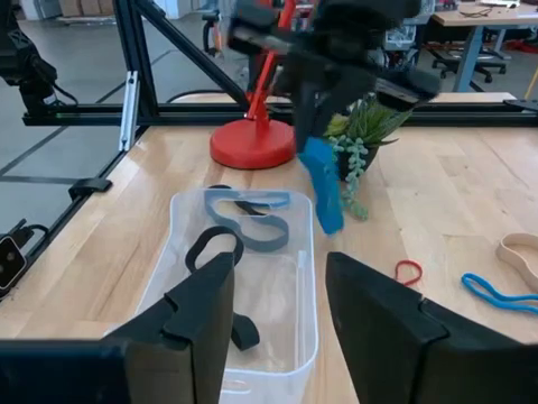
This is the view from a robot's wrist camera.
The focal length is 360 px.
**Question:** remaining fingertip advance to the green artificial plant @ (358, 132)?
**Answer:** Estimated 37.9 cm.

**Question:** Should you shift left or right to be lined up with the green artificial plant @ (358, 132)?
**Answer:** Looks like right.

